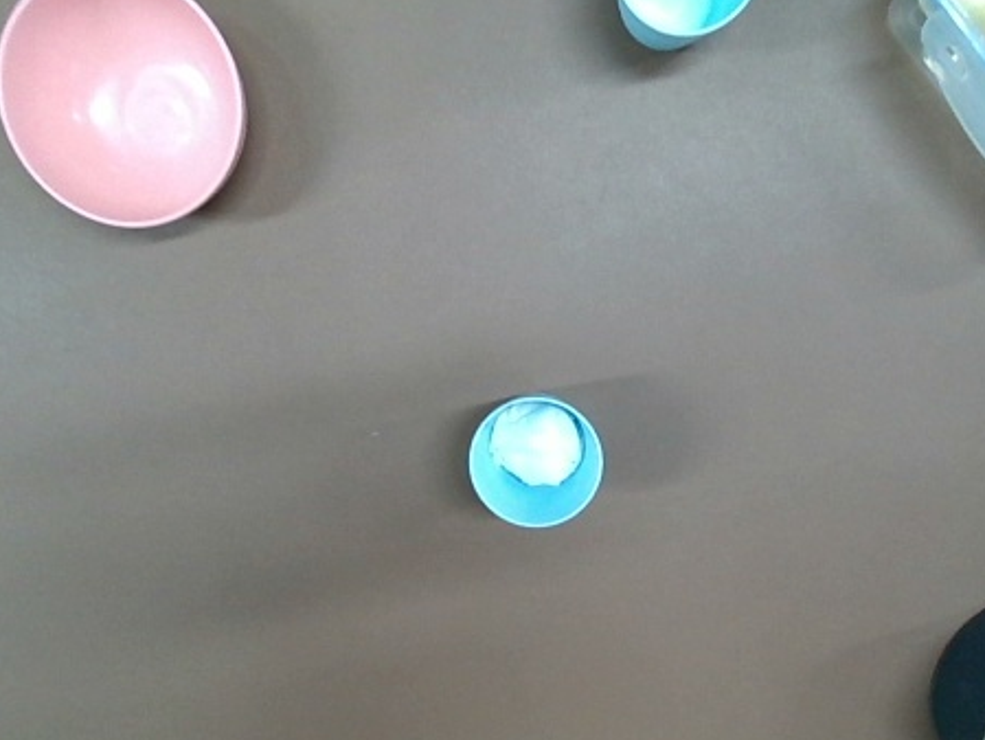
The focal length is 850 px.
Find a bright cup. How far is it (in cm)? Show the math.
Location: (525, 506)
Opposite edges: (470, 462), (602, 462)
Apparent size = 602 - 470 = 132 px
Real size ≈ 8.4 cm
Distance from the camera = focal length × real size / apparent size = 850 × 8.4 / 132 = 54.1 cm
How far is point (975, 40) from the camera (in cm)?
44.2
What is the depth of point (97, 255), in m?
0.536
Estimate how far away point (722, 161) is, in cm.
51.8
